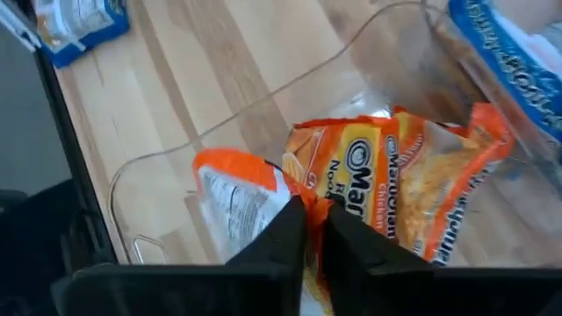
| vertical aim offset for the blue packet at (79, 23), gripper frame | 3.6 inches up |
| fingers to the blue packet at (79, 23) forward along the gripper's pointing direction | 10.6 inches |
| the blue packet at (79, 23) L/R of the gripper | left |
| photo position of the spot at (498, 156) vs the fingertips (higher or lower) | higher |
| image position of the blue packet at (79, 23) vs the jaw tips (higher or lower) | higher |
